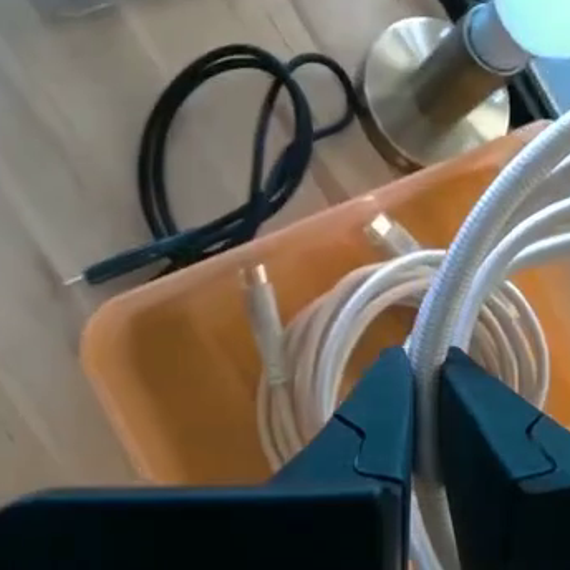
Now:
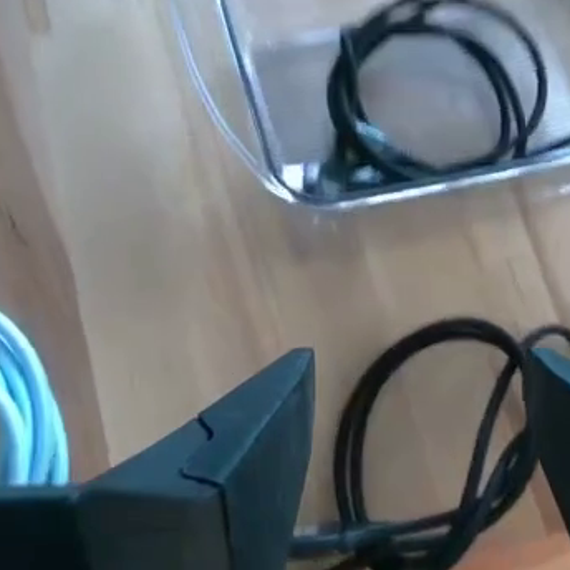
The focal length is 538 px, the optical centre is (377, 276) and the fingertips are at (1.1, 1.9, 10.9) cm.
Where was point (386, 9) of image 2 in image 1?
out of view
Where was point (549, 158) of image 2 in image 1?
out of view
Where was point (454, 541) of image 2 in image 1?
[244, 228]
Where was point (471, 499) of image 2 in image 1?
[257, 195]
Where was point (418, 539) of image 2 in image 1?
[217, 235]
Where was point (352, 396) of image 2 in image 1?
[144, 135]
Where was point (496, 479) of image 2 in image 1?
[275, 174]
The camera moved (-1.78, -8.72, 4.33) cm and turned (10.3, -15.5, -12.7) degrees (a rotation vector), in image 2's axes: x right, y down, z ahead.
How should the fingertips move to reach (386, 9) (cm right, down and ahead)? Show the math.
Match in image 1: out of view, so can't triangulate
Depth ≈ 29.0 cm
Right of the camera = (x − centre x) × depth ÷ focal length = (386 − 377) × 29.0 ÷ 538 = 0.5 cm
Down from the camera = (y − centre y) × depth ÷ focal length = (9 − 276) × 29.0 ÷ 538 = -14.4 cm
From the fingertips = (right, down, depth) − fingertips = (0.5, -14.4, 29.0) − (1.1, 1.9, 10.9) = (-0.6, -16.3, 18.1) cm
Would closing now pinch that exact spot? no
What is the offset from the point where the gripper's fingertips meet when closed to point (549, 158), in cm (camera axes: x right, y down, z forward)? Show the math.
Match in image 1: out of view, so can't triangulate
Depth ≈ 28.8 cm
Right of the camera = (x − centre x) × depth ÷ focal length = (549 − 377) × 28.8 ÷ 538 = 9.2 cm
Down from the camera = (y − centre y) × depth ÷ focal length = (158 − 276) × 28.8 ÷ 538 = -6.3 cm
From the fingertips = (right, down, depth) − fingertips = (9.2, -6.3, 28.8) − (1.1, 1.9, 10.9) = (8.1, -8.2, 17.9) cm
Would closing now pinch that exact spot? no
